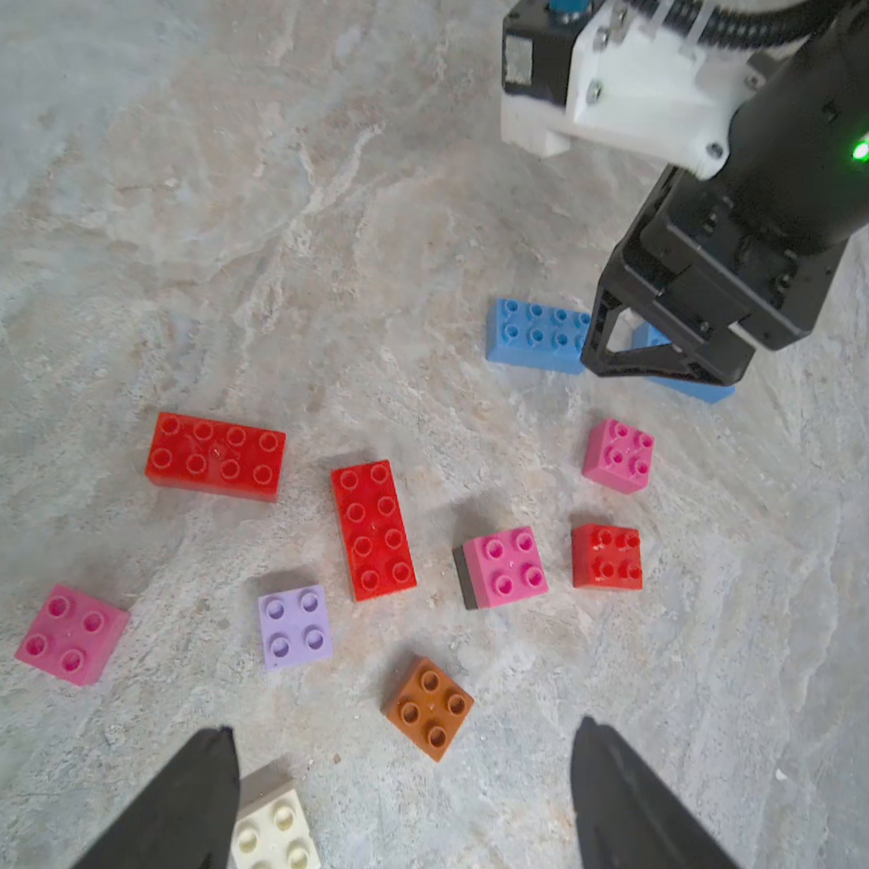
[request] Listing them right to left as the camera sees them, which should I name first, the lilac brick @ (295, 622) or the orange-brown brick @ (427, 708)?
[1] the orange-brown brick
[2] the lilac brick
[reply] [1]
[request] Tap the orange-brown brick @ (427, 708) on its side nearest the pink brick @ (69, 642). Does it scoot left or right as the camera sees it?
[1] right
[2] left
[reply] [1]
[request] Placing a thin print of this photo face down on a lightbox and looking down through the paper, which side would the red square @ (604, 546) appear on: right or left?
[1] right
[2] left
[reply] [2]
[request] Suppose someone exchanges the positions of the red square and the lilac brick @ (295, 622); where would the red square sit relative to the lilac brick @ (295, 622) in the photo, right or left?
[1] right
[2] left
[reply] [2]
